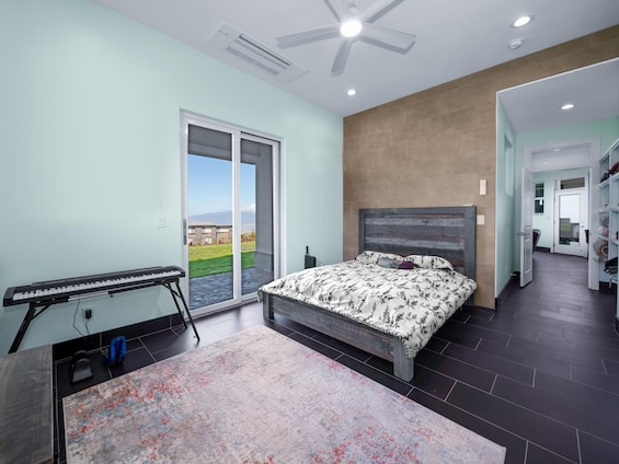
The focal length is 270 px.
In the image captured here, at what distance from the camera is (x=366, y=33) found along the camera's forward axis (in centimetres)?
219

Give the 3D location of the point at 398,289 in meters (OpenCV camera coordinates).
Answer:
(0.82, 0.54, 2.58)

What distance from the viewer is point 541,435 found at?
1521 millimetres

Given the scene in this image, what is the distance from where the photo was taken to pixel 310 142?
447cm

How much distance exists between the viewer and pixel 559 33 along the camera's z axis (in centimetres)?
286

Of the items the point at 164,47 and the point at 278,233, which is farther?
the point at 278,233

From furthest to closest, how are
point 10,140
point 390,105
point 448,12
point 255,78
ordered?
1. point 390,105
2. point 255,78
3. point 448,12
4. point 10,140

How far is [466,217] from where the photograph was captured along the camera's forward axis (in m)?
3.68

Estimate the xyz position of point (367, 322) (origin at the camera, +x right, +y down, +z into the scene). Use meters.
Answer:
(0.47, 0.74, 2.26)

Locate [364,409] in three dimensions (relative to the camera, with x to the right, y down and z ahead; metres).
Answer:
(0.33, 1.10, 1.70)

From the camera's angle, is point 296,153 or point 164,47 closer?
point 164,47

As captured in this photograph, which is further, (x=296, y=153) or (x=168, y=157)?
(x=296, y=153)

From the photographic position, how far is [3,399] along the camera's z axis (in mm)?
783

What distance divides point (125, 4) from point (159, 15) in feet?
0.89

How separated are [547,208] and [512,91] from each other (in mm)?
7775

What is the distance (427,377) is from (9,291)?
3.05 m

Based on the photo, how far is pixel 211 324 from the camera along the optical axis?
3015 millimetres

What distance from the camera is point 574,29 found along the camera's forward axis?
9.21 ft

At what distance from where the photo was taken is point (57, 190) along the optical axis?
224 centimetres

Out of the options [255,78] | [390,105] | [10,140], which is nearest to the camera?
[10,140]

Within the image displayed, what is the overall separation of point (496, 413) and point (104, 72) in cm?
402

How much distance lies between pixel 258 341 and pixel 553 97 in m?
4.84

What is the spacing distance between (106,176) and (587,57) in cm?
497
